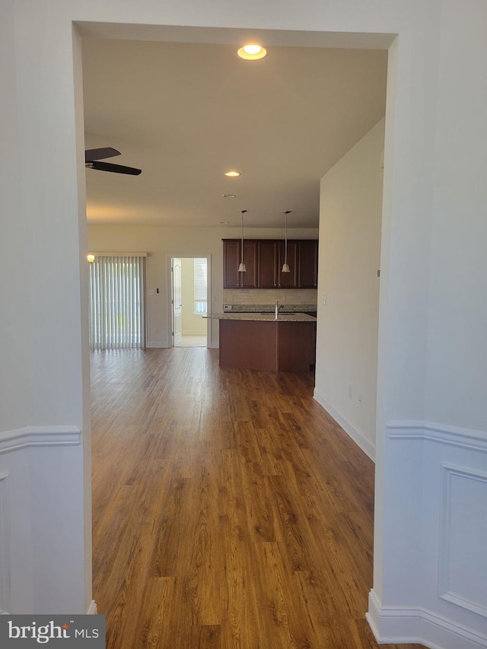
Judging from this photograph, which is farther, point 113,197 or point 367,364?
point 113,197

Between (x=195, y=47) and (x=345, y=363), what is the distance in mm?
3005

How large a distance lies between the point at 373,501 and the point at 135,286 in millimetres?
7543

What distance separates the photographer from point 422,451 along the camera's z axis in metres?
1.73

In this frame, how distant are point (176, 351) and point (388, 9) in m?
7.92

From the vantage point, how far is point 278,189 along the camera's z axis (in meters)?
5.66

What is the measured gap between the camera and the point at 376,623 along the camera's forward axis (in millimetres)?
1769

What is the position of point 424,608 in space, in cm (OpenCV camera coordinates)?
(74, 116, 174)

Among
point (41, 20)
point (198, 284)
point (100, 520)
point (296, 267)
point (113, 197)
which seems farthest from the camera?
point (198, 284)

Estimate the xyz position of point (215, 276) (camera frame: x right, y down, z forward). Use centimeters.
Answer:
(-61, -106, 945)

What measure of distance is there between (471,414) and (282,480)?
1.81m

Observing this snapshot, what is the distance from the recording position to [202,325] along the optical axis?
40.3ft

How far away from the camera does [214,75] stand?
259 cm

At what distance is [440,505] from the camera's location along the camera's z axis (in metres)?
1.71

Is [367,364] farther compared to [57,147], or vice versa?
[367,364]

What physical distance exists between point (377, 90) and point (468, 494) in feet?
8.11

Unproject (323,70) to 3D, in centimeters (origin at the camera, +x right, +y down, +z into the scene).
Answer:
(47, -150, 252)

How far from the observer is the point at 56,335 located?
1.61 metres

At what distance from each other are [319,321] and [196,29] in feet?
13.4

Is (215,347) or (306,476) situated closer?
(306,476)

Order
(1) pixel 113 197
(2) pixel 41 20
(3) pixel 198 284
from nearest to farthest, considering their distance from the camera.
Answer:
(2) pixel 41 20
(1) pixel 113 197
(3) pixel 198 284

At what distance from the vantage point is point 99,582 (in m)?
2.05

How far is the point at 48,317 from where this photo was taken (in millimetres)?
1600
